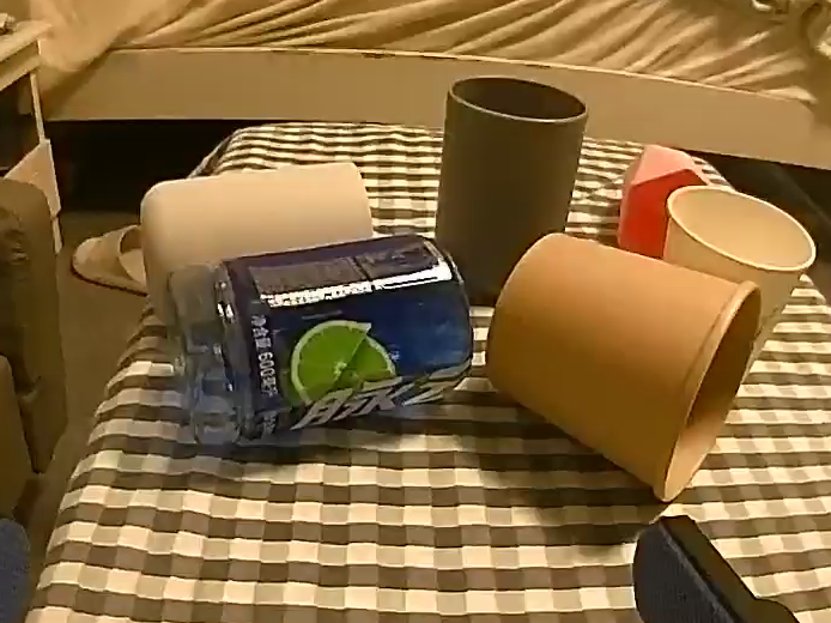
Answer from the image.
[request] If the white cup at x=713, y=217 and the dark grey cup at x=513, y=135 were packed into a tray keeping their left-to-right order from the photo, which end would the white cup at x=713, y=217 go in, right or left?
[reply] Right
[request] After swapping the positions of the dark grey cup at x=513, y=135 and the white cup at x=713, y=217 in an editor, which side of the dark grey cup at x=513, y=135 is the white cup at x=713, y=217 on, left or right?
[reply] Left
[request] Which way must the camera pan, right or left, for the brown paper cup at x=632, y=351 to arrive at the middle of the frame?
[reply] Right
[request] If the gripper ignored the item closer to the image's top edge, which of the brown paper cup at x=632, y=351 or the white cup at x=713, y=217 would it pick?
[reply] The brown paper cup
